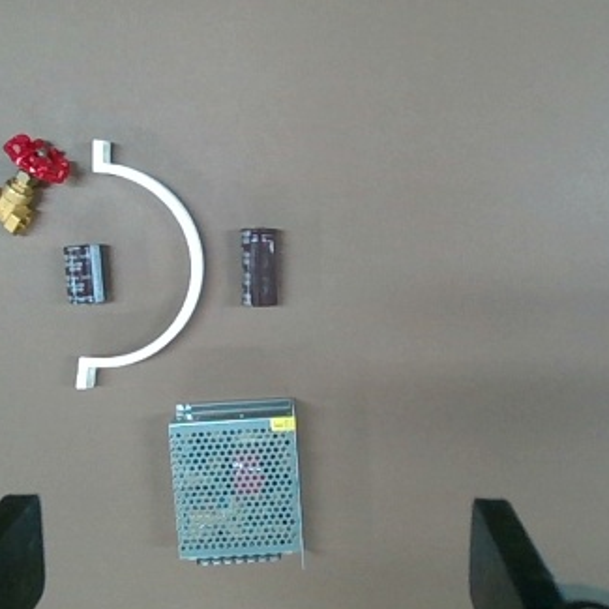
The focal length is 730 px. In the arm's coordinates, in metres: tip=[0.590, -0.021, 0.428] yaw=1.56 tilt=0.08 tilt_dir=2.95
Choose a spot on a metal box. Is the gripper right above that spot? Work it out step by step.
Metal box: at (235, 469)
Where the gripper would land: (284, 331)
Error right in the image ≈ -0.040 m
Error up in the image ≈ -0.103 m
Image right, in the arm's axes = (cos(yaw), sin(yaw)) = (cos(1.56), sin(1.56)) = (0.011, 1.000)
Image up, in the arm's axes = (-sin(yaw), cos(yaw)) = (-1.000, 0.011)
Move = error right * image right + error up * image up = -0.040 * (0.011, 1.000) + (-0.103) * (-1.000, 0.011) = (0.103, -0.041) m
Target = tip + move = (0.590, -0.021) + (0.103, -0.041) = (0.693, -0.062) m
Distance to move = sqrt(0.103^2 + (-0.041)^2) = 0.111 m
Lined up (within 0.02 m)? 0.111 >= 0.02, so no
